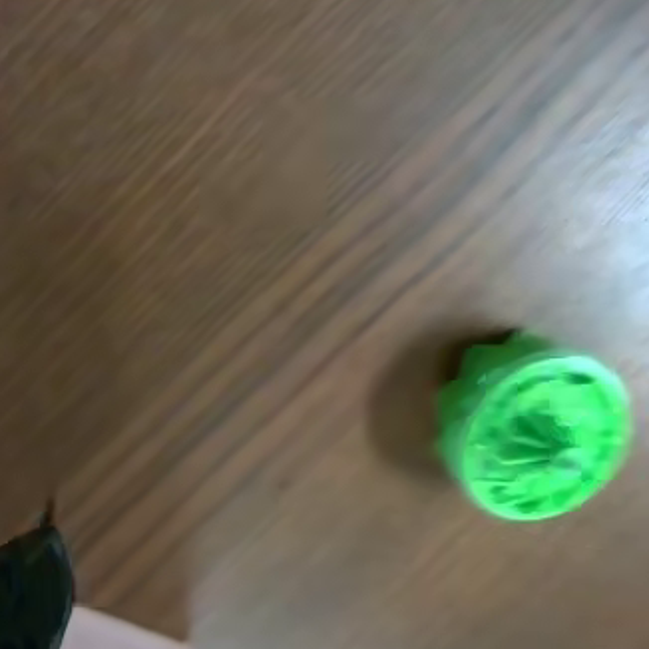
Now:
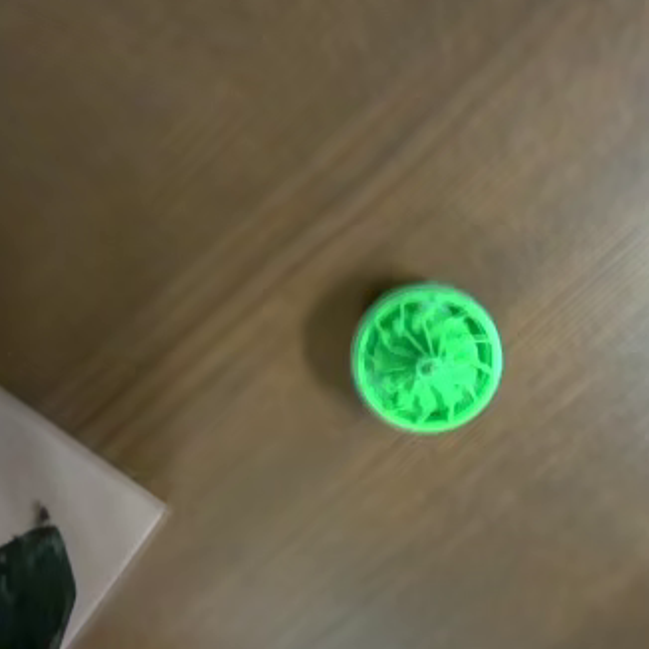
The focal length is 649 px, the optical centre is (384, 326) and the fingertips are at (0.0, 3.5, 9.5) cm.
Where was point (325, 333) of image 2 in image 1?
[396, 404]
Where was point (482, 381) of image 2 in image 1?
[607, 451]
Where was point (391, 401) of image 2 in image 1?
[506, 495]
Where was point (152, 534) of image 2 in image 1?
out of view
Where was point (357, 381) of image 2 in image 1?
[457, 470]
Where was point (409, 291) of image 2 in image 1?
[529, 361]
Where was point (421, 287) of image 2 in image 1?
[541, 354]
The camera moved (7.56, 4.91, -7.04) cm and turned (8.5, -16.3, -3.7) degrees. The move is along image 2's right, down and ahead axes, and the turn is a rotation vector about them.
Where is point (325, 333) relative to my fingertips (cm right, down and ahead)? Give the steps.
Same point in image 1: (396, 404)
Lens distortion: small
Without the rotation = (396, 404) rotated by (-8.5, 16.3, 3.7) degrees = (582, 518)
Shift in x = 582 − 325 = 257 px
Pixels from centre = 582 − 384 = 198 px
Depth = (focal length × move right − pixels from centre × move ahead) ÷ shift = (649 × 7.56 − 198 × (-7.04)) ÷ 257 = (4906.44 − (-1393.92)) ÷ 257 = 6300.36 ÷ 257 = 24.5 cm
Right of the camera = (x − centre x) × depth ÷ focal length = (325 − 384) × 24.5 ÷ 649 = -2.2 cm
Down from the camera = (y − centre y) × depth ÷ focal length = (333 − 326) × 24.5 ÷ 649 = 0.3 cm
From the fingertips = (right, down, depth) − fingertips = (-2.2, 0.3, 24.5) − (0.0, 3.5, 9.5) = (-2.2, -3.2, 15.0) cm
Between the fingers? no
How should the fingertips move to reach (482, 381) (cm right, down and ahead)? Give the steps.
Same point in image 1: (607, 451)
Lens distortion: small
Without the rotation = (607, 451) rotated by (-8.5, 16.3, 3.7) degrees = (846, 609)
Shift in x = 846 − 482 = 364 px
Pixels from centre = 846 − 384 = 462 px
Depth = (focal length × move right − pixels from centre × move ahead) ÷ shift = (649 × 7.56 − 462 × (-7.04)) ÷ 364 = (4906.44 − (-3252.48)) ÷ 364 = 8158.92 ÷ 364 = 22.4 cm
Right of the camera = (x − centre x) × depth ÷ focal length = (482 − 384) × 22.4 ÷ 649 = 3.4 cm
Down from the camera = (y − centre y) × depth ÷ focal length = (381 − 326) × 22.4 ÷ 649 = 1.9 cm
From the fingertips = (right, down, depth) − fingertips = (3.4, 1.9, 22.4) − (0.0, 3.5, 9.5) = (3.4, -1.6, 12.9) cm
Between the fingers? no
